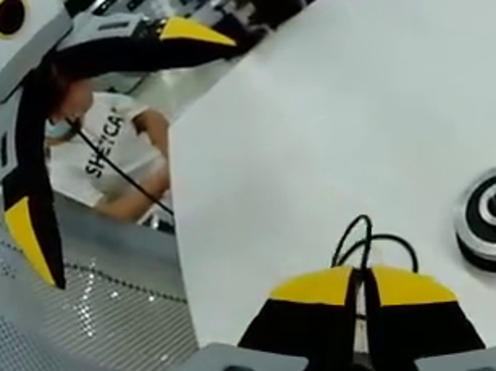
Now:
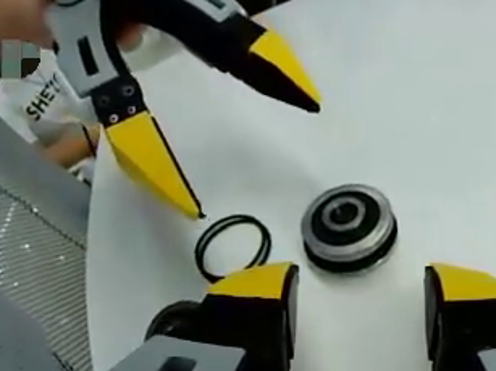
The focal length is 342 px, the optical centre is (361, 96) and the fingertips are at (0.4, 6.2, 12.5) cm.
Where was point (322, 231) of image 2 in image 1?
[482, 228]
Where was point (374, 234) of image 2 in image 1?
out of view
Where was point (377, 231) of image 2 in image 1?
out of view
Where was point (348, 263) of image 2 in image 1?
out of view
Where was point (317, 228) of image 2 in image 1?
[475, 225]
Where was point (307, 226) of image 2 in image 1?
[463, 224]
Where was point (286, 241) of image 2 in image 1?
[428, 248]
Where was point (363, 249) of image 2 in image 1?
out of view
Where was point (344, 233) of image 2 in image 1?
out of view
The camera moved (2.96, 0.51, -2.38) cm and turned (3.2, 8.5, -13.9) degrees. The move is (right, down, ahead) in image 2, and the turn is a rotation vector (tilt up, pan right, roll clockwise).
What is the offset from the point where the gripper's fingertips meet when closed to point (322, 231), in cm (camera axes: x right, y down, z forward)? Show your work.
Same point in image 1: (482, 228)
Lens distortion: too large to triangulate
Depth by eye ≈ 13.9 cm
Right of the camera ≈ -1.7 cm
Down from the camera ≈ 5.8 cm
From the fingertips = (right, down, depth) − fingertips = (-1.7, 5.8, 13.9) − (0.4, 6.2, 12.5) = (-2.1, -0.4, 1.4) cm
Would closing now pinch that exact spot? maybe
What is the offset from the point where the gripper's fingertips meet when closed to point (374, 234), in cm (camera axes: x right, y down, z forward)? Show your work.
Same point in image 1: out of view, so can't triangulate
Depth by eye ≈ 13.3 cm
Right of the camera ≈ 0.5 cm
Down from the camera ≈ 5.7 cm
From the fingertips = (right, down, depth) − fingertips = (0.5, 5.7, 13.3) − (0.4, 6.2, 12.5) = (0.1, -0.5, 0.8) cm
Would closing now pinch that exact spot? maybe
